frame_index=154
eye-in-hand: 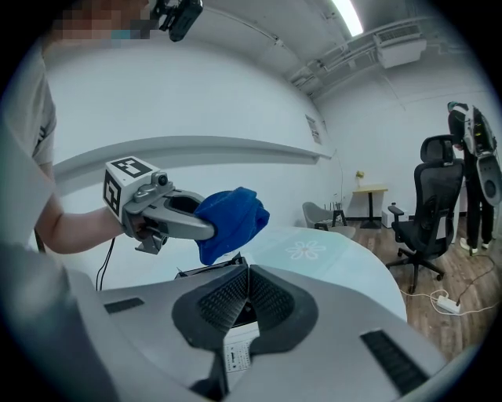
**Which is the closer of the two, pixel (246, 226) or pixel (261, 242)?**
pixel (246, 226)

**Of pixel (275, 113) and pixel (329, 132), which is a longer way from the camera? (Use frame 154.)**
pixel (329, 132)

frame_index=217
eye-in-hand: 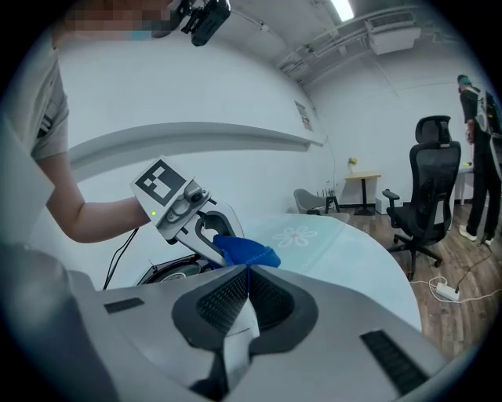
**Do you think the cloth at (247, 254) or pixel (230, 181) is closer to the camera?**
the cloth at (247, 254)

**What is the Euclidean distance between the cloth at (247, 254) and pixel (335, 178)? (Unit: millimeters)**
2705 millimeters

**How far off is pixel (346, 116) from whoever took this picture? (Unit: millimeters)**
1569 millimeters

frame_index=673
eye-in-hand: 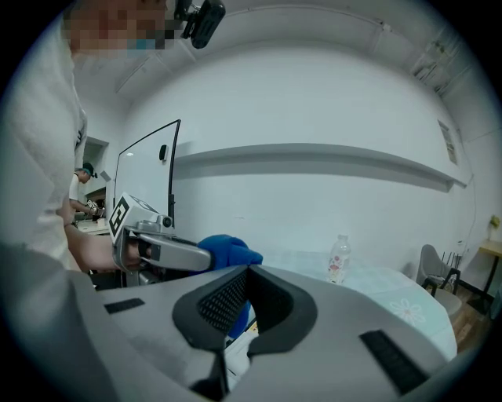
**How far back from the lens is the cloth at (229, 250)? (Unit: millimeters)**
127 millimeters

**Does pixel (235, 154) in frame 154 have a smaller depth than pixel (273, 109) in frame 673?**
no

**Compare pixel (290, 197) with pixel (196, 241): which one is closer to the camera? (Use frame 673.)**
pixel (290, 197)

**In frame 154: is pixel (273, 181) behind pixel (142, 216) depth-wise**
yes

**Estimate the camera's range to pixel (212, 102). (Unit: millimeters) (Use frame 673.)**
788 millimeters

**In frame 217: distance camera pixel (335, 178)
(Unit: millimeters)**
2131 millimeters

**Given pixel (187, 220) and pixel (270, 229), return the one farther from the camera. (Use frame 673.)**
pixel (187, 220)

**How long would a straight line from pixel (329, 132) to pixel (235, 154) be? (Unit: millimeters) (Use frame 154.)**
2355 millimeters

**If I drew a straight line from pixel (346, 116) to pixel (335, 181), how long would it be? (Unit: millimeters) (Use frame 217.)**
1339 millimeters

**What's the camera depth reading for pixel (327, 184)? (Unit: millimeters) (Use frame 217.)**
2190 millimeters

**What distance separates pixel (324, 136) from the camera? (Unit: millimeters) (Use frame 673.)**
608 millimeters

